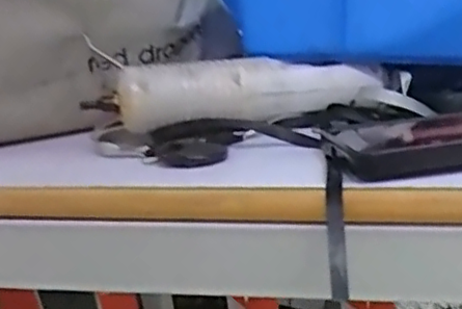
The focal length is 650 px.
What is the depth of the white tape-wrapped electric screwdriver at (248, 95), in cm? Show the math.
Opposite edges: (117, 102), (383, 81)
Real span across the line of sight ≈ 16.3 cm
Span in pixels = √((383 − 117)² + (102 − 81)²) = 267 px
Depth = focal length × real span / span in pixels = 650 × 16.3 / 267 = 39.7 cm
